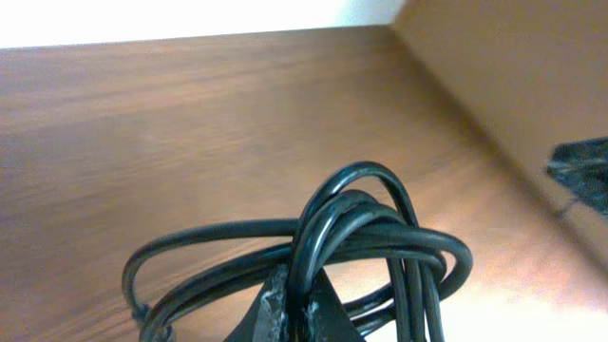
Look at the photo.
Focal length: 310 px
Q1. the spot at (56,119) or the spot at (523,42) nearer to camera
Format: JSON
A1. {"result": "spot at (56,119)"}

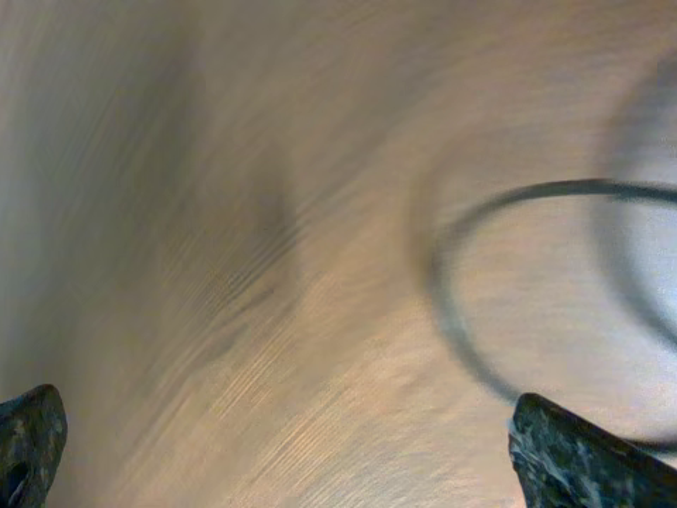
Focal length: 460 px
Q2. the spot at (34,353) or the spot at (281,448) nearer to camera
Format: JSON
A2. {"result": "spot at (281,448)"}

